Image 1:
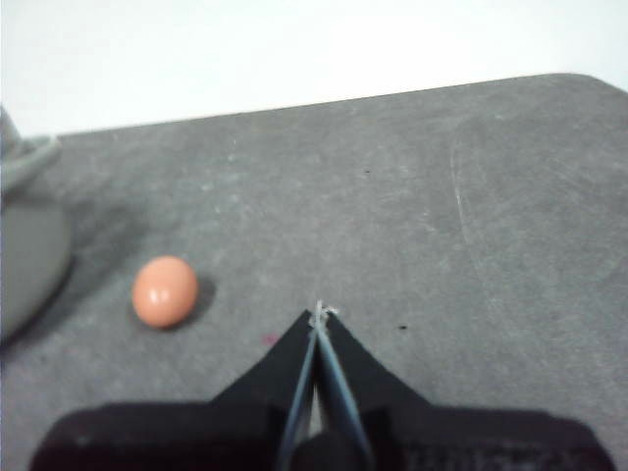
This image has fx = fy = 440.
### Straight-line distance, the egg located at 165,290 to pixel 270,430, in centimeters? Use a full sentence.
The distance of the egg located at 165,290 from pixel 270,430 is about 26.4 centimeters.

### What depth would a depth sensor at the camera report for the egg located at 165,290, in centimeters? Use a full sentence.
The camera sees the egg located at 165,290 at a depth of 30.4 centimeters.

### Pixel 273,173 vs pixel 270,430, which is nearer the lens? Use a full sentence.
Between pixel 273,173 and pixel 270,430, the one more in the foreground is pixel 270,430.

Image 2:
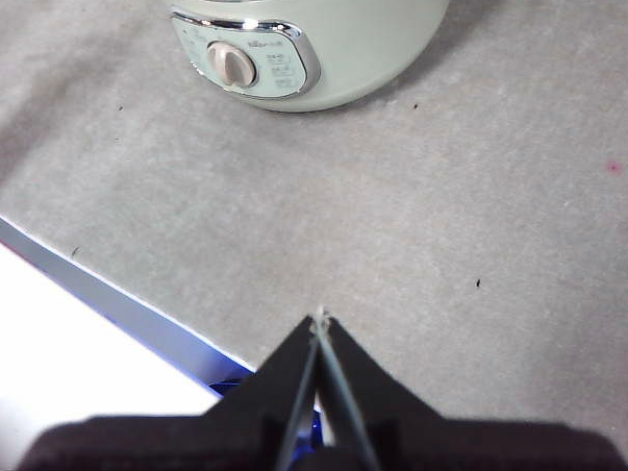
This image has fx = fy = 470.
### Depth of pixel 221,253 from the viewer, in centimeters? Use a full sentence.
Pixel 221,253 appears at a camera distance of 39.1 centimeters.

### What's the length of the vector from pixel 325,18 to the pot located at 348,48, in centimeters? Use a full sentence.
Between pixel 325,18 and the pot located at 348,48, the distance is 3.2 centimeters.

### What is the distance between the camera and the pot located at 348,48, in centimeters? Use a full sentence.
From where the picture was taken, the pot located at 348,48 is about 34.1 centimeters away.

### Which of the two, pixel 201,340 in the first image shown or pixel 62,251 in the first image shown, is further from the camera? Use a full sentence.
Comparing how far pixel 201,340 in the first image shown and pixel 62,251 in the first image shown are from the camera, the farther is pixel 62,251 in the first image shown.

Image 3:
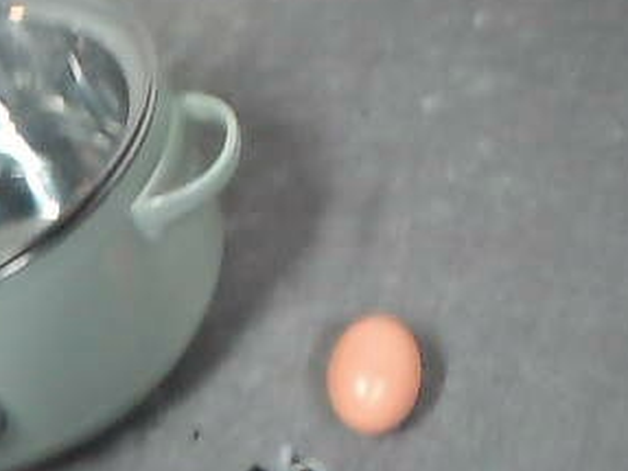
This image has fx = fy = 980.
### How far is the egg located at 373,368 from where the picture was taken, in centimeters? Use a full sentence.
In this image, the depth of the egg located at 373,368 is roughly 43.4 centimeters.

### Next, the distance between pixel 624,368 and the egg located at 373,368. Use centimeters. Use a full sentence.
Taking depth into account, pixel 624,368 and the egg located at 373,368 are 11.7 centimeters apart.

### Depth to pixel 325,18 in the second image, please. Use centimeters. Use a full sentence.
The scene depth at pixel 325,18 in the second image is 31.6 centimeters.

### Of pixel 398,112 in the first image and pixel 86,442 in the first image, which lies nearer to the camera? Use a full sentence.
When pixel 398,112 in the first image and pixel 86,442 in the first image are compared by distance to the camera, the closer is pixel 86,442 in the first image.

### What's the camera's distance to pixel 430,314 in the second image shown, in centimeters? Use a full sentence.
The distance from the camera to pixel 430,314 in the second image shown comes out to 33.1 centimeters.

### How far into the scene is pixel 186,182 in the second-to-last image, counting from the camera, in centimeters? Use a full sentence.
The distance from the camera to pixel 186,182 in the second-to-last image is 42.8 centimeters.

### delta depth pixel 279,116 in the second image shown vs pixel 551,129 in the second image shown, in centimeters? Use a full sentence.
How much farther pixel 279,116 in the second image shown is than pixel 551,129 in the second image shown from the camera: 7.1 centimeters.

